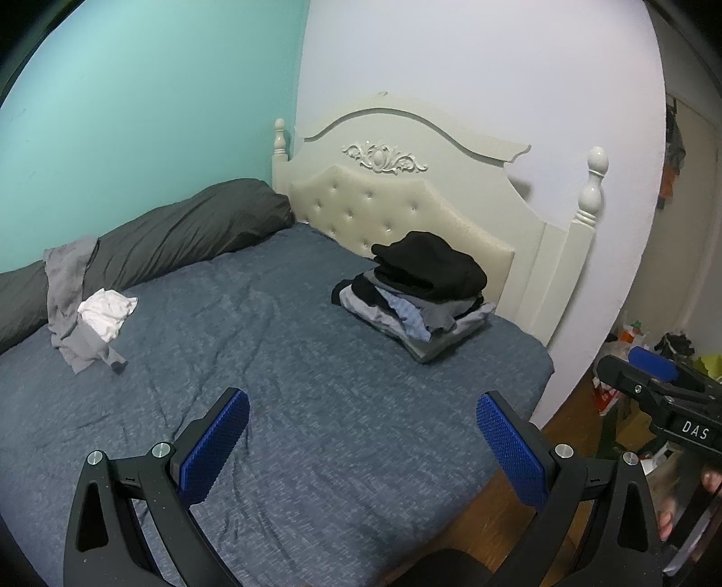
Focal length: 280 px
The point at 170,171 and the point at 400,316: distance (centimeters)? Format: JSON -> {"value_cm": 118.6}
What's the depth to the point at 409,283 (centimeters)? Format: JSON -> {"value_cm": 57.4}
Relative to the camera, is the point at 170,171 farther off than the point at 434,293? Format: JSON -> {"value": true}
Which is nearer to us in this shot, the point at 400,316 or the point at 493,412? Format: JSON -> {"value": "point at 493,412"}
